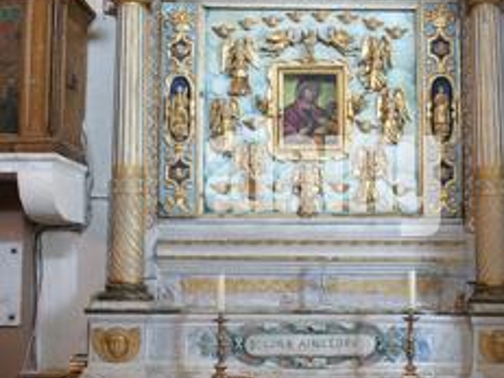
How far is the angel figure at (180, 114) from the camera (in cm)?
571.5
